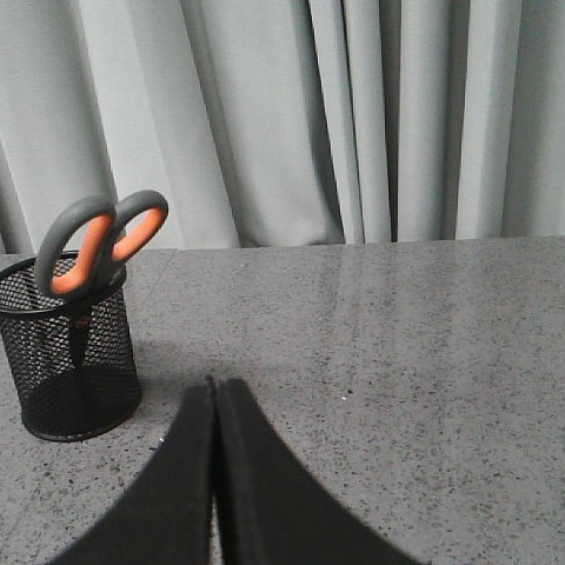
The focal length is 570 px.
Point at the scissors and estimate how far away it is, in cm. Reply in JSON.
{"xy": [104, 252], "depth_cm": 30.8}
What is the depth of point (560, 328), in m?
0.417
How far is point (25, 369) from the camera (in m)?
0.345
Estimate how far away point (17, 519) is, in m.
0.310
